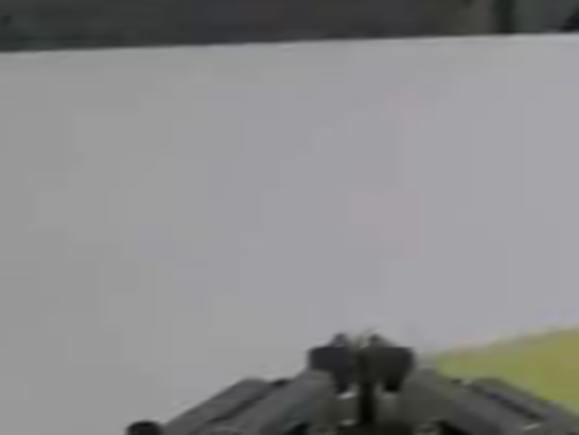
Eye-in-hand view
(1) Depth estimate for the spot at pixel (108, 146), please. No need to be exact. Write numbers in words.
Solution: three hundred forty-six millimetres
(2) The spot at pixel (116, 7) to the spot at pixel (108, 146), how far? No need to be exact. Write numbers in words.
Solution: nine hundred twenty-nine millimetres
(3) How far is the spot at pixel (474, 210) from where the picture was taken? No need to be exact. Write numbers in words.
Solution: two hundred ninety-five millimetres
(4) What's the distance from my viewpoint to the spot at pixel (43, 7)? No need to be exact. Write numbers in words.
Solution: one thousand one hundred ninety-four millimetres
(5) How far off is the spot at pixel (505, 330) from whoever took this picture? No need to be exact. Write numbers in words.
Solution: two hundred thirty-seven millimetres
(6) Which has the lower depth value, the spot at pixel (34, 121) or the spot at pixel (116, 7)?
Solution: the spot at pixel (34, 121)
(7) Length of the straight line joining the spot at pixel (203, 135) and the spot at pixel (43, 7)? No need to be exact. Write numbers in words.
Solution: nine hundred sixty-five millimetres
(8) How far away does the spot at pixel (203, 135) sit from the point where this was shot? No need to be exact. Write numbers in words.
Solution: three hundred fifty-five millimetres
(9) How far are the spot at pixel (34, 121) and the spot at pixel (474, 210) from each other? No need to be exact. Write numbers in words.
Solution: two hundred twenty-four millimetres
